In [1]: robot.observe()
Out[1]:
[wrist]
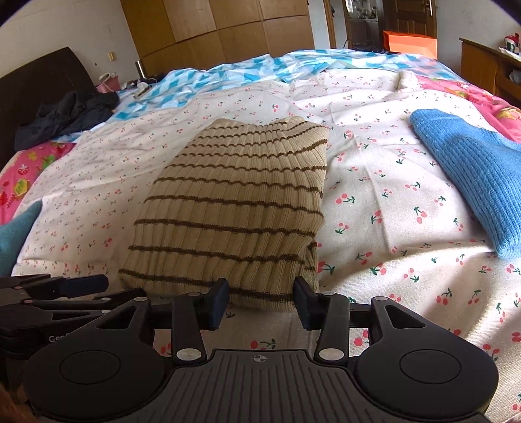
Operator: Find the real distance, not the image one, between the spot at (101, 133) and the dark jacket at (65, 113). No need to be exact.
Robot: 13 in
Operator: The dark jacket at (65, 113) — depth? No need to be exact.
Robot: 29 in
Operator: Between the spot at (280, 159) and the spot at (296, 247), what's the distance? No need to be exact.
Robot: 5 in
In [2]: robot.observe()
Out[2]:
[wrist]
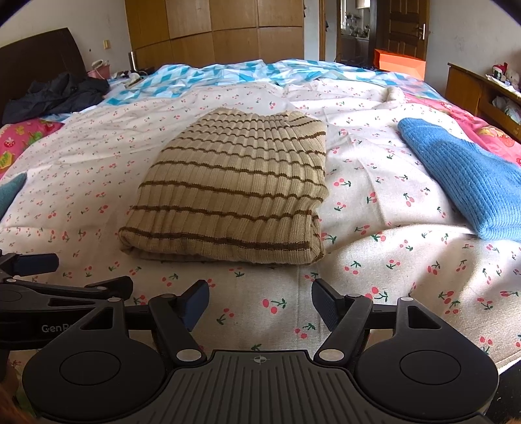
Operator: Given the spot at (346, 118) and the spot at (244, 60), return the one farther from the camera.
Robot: the spot at (244, 60)
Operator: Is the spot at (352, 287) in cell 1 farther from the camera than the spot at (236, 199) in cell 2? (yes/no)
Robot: no
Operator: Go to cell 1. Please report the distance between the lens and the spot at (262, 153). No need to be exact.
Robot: 11 in
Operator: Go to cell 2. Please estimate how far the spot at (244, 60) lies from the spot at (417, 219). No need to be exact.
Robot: 93 in
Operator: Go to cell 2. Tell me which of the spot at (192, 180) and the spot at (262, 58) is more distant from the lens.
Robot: the spot at (262, 58)
